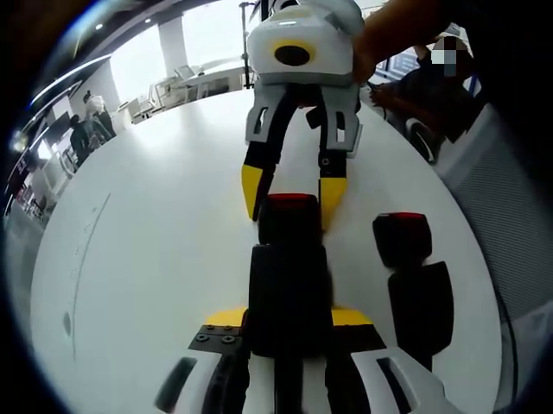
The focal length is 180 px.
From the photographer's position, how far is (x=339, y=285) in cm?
13.1

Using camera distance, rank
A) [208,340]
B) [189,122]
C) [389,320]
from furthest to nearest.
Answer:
1. [189,122]
2. [389,320]
3. [208,340]

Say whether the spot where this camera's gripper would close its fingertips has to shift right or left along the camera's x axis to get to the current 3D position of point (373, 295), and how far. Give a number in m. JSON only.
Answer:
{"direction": "right", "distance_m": 0.067}

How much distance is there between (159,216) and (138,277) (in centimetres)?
7.4

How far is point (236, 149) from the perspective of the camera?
241mm

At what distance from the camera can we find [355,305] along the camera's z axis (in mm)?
121

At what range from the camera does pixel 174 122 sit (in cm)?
35.6

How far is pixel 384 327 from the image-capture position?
0.354 feet

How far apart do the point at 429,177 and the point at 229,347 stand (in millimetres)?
308

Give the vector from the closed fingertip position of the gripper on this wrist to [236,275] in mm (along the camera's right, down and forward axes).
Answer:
(-42, -14, 22)

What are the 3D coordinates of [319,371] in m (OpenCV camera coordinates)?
(0.024, 0.105, 0.093)

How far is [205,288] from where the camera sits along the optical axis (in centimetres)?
13.1

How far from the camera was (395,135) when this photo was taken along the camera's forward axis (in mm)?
278

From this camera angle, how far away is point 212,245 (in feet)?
0.505

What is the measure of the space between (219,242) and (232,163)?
0.380ft

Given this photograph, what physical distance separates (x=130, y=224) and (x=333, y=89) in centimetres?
26.7

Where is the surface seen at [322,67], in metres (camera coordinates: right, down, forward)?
(0.028, -0.111, 0.096)

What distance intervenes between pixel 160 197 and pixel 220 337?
7.75 inches

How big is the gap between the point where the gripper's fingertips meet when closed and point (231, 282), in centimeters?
5.0

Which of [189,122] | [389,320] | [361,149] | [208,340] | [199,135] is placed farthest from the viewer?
[189,122]

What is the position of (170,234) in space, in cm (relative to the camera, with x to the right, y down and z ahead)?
(-11.7, 1.4, 16.1)

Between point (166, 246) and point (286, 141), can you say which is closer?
point (166, 246)

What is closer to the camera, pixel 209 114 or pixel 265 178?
pixel 265 178

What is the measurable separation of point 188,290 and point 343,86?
21.4cm

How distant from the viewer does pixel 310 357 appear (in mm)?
100

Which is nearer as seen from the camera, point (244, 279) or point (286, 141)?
point (244, 279)

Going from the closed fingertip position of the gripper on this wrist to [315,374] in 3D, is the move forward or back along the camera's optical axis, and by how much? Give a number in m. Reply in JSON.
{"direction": "back", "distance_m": 0.024}
